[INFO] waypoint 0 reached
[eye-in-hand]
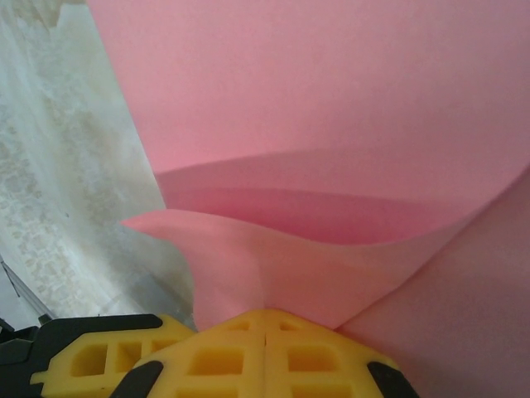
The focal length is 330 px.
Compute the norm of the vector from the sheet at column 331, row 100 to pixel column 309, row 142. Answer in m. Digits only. 0.01
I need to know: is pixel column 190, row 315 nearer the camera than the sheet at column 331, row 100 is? no
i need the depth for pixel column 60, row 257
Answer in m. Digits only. 0.24
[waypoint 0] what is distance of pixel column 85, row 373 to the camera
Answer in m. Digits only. 0.10
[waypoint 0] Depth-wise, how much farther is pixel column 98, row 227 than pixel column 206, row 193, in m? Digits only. 0.07
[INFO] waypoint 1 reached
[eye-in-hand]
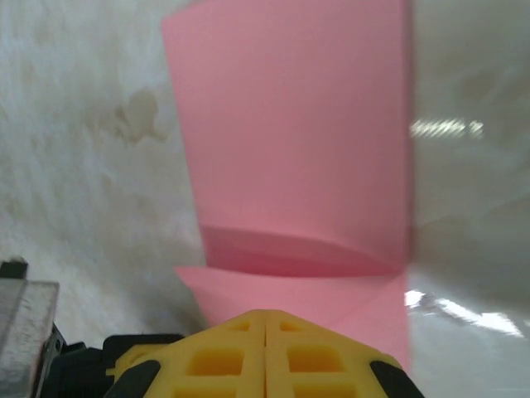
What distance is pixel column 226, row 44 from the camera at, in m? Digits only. 0.13
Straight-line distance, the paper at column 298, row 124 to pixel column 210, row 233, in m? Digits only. 0.07
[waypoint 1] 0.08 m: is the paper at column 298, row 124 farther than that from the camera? yes
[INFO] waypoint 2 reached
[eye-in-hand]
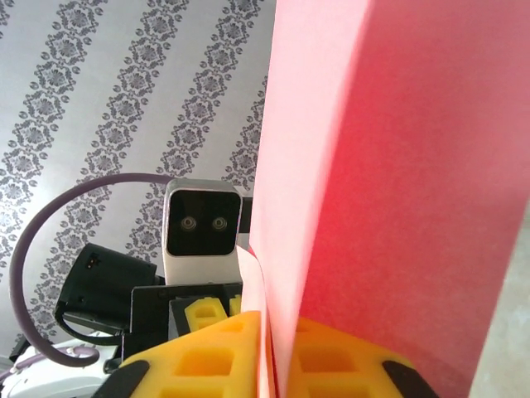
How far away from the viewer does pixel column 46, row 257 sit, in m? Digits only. 0.67
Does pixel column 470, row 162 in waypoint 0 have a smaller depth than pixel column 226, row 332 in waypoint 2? yes
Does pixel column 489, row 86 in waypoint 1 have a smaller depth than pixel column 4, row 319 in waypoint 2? yes
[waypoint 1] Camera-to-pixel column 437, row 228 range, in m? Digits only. 0.10
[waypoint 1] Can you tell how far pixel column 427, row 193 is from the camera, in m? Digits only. 0.10
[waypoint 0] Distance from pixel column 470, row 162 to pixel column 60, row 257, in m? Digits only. 0.27
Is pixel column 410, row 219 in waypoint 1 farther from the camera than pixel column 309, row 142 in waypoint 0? yes
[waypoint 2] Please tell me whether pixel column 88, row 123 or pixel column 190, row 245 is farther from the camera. pixel column 88, row 123
